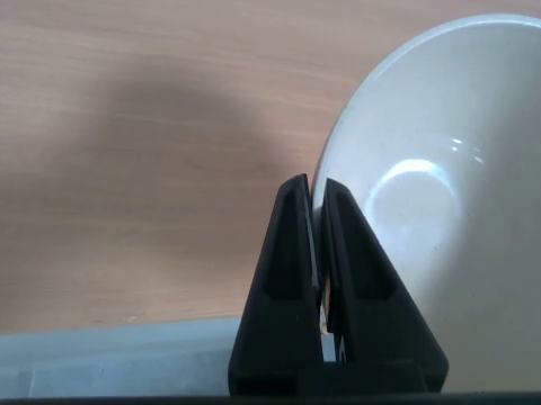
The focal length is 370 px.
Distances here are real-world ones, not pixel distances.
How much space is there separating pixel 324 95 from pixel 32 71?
210 mm

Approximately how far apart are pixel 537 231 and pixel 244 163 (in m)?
0.170

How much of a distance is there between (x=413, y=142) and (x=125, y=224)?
0.503 ft

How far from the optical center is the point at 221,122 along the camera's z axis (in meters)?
0.263

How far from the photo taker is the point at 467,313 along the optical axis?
0.507ft

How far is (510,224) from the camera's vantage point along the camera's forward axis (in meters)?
0.156

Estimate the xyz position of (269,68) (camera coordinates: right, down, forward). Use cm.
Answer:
(0.0, -11.3, 31.0)

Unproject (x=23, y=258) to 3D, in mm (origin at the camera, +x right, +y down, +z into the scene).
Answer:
(-119, 27, 181)

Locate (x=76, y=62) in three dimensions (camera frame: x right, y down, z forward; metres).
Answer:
(-0.126, -0.091, 0.246)

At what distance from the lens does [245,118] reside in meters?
0.273

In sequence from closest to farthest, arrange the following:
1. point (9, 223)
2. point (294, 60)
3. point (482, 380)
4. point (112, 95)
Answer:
point (482, 380) < point (9, 223) < point (112, 95) < point (294, 60)

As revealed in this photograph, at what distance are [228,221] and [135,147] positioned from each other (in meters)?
0.073

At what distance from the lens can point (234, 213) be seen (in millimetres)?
231

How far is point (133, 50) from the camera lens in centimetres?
26.8

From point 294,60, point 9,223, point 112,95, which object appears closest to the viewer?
point 9,223

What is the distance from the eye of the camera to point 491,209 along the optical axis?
15.9cm

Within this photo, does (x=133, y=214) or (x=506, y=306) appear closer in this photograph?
(x=506, y=306)

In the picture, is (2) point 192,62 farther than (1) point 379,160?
Yes

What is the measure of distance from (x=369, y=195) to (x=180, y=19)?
235 millimetres

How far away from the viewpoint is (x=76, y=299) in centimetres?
18.4

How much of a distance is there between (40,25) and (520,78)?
11.06 inches

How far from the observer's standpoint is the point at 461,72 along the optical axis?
0.436 feet
